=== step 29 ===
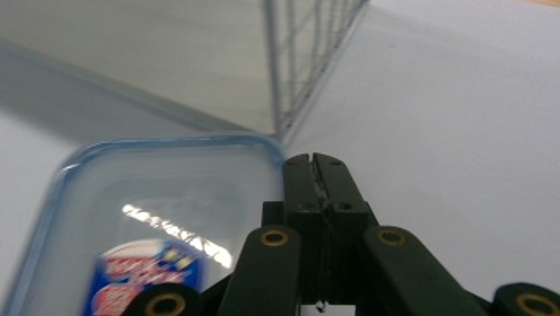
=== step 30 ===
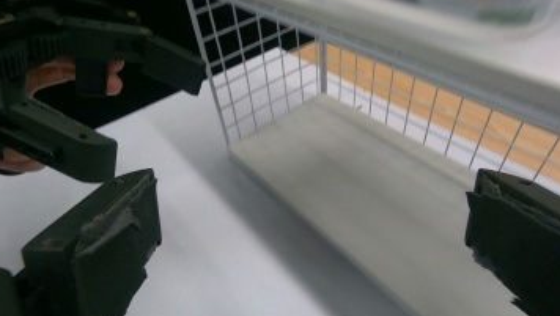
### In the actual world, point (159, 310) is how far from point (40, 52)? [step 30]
about 20.6 cm

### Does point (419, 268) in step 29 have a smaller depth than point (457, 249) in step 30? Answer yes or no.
yes

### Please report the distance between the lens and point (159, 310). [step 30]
about 27.6 cm

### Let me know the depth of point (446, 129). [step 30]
about 39.4 cm

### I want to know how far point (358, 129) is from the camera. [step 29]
about 20.0 cm

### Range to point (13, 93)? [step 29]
about 23.2 cm

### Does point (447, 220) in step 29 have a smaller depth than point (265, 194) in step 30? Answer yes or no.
yes

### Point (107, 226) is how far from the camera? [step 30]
about 6.8 cm

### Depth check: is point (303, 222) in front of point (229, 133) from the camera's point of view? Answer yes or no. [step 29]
yes

